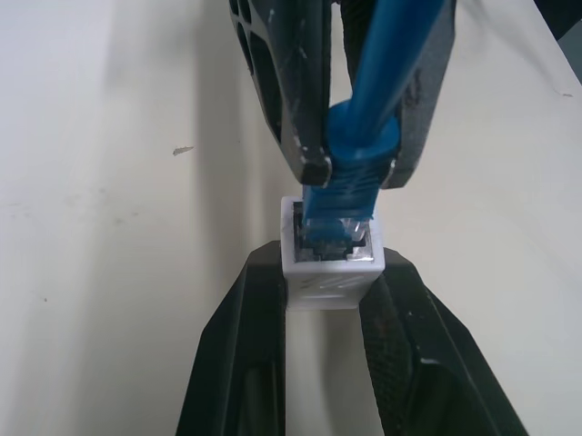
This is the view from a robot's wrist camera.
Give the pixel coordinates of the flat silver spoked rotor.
Flat silver spoked rotor not visible

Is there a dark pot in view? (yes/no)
No

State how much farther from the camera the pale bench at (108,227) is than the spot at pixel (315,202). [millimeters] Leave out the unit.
50

